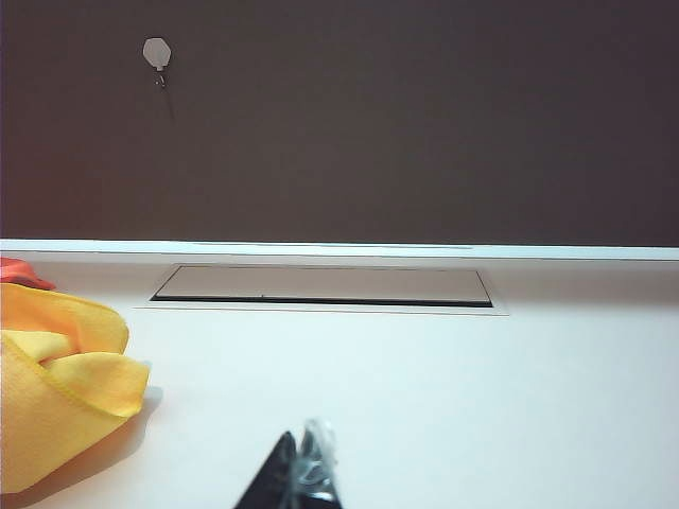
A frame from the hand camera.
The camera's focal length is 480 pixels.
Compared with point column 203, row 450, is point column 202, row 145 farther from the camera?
yes
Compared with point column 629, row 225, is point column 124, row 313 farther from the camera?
no
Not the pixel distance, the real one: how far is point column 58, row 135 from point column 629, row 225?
709 mm
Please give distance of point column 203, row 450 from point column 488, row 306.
319 mm
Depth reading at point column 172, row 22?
530 mm
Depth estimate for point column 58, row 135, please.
585 mm
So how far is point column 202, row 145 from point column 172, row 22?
134 mm
